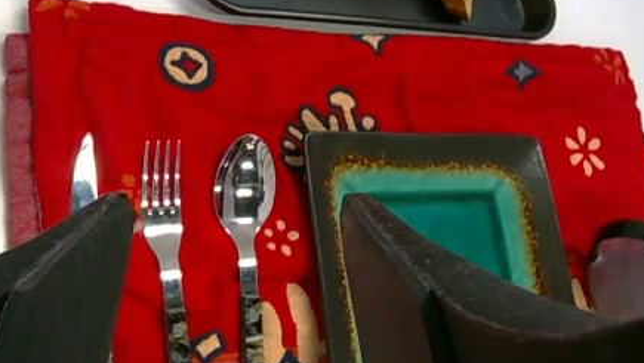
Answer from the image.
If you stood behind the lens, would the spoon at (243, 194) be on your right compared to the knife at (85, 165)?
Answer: yes
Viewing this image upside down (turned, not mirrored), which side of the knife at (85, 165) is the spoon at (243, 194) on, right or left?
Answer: left
